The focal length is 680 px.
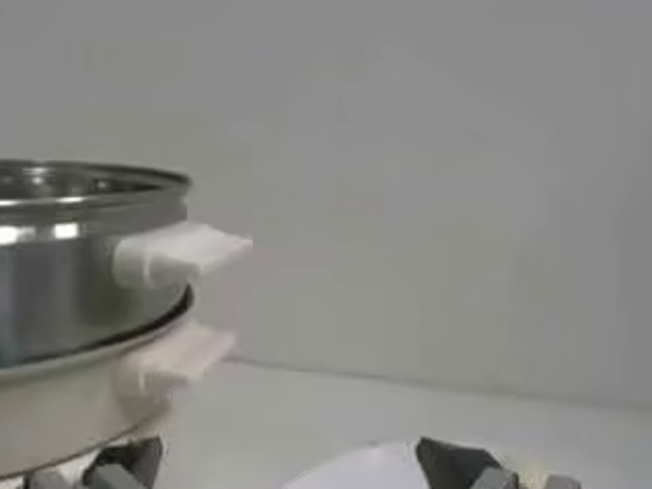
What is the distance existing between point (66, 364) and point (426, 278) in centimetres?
44.5

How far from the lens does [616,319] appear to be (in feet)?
2.19

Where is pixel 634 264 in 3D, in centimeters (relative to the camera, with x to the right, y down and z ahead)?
(28.1, 2.0, 65.4)

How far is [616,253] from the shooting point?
655 millimetres

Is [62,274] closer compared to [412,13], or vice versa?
[62,274]

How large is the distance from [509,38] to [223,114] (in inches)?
10.97

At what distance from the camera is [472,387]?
0.69 m

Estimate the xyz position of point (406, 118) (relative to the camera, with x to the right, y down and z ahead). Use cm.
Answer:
(7.4, -11.9, 67.4)

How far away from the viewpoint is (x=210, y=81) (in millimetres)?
695

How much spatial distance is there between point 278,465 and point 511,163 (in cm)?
35.2

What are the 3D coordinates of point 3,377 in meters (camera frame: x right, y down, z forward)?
(-0.139, 0.057, 0.277)

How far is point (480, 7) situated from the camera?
0.65 metres

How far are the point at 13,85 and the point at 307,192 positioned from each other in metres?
0.34

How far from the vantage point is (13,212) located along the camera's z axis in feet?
0.89

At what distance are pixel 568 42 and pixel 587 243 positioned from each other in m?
0.18

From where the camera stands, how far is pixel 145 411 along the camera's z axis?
34.7 centimetres

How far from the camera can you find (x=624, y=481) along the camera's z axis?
0.54m

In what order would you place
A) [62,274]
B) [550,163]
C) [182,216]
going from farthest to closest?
[550,163]
[182,216]
[62,274]

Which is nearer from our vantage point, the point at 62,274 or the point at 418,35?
the point at 62,274

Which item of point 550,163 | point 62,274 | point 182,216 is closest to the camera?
point 62,274

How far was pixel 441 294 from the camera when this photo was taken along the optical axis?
2.250 ft

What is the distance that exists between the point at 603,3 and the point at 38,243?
53.5 cm

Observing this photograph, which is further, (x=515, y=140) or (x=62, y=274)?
(x=515, y=140)
